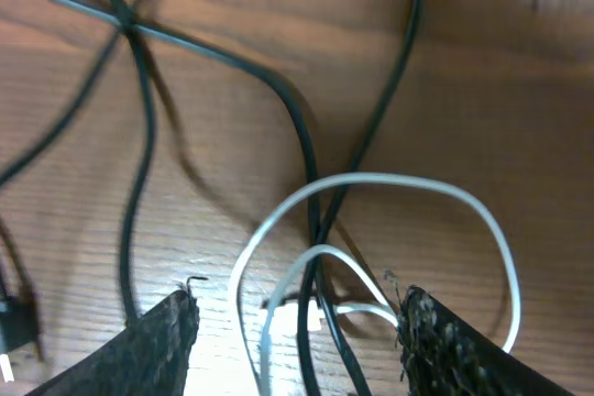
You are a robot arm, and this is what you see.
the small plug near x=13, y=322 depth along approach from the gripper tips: 4.8 cm
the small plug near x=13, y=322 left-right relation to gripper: left
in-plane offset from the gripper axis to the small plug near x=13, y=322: 12.5 cm left and 4.6 cm down
